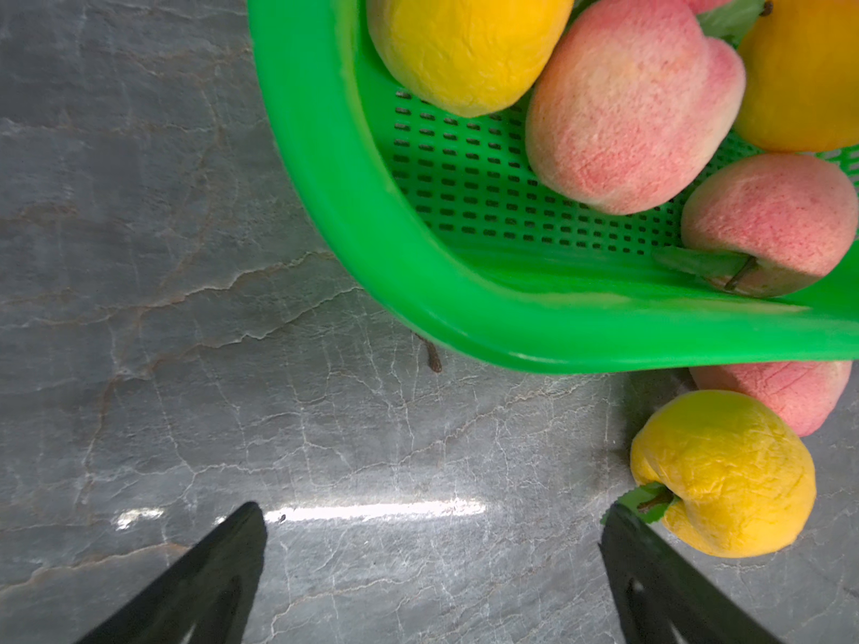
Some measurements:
Tell me how far the end effector's fingertips are from the small brown stem at <432, 357>. (in centimetres) Return JSON.
Answer:
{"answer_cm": 8.3}
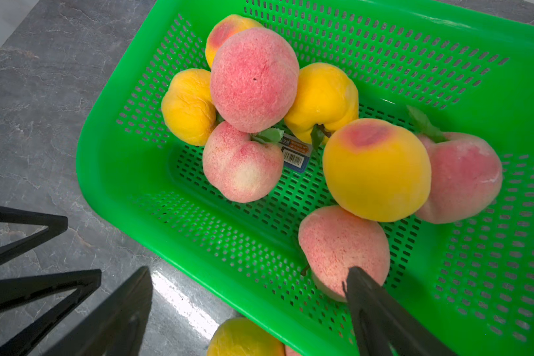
Tell me how far the end effector's fingertips are from the pink peach. (in centimetres) Return JSON.
Answer:
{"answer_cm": 10.8}
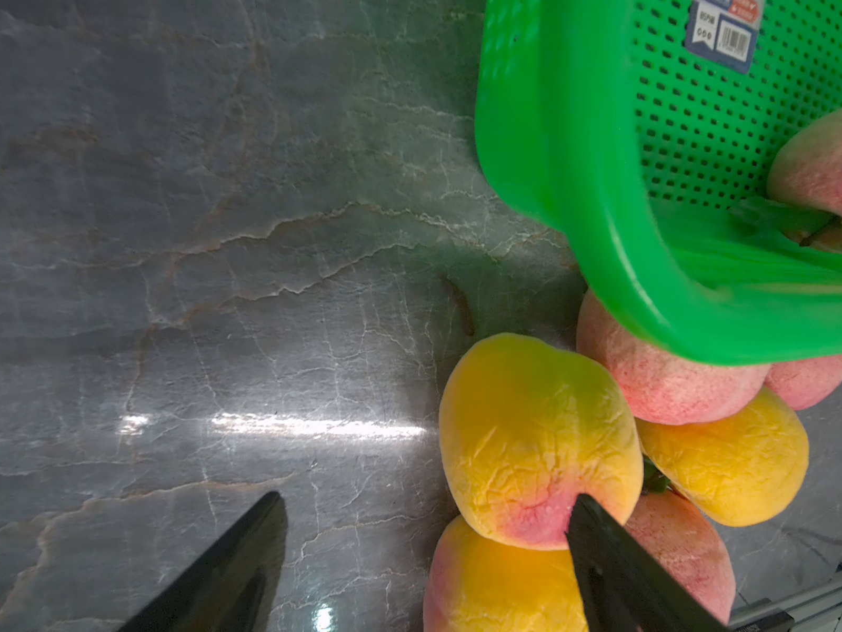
Tell me how far the end effector's fingertips are from the yellow peach at <531, 438>. (in centimetres) Return JSON.
Answer:
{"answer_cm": 4.2}
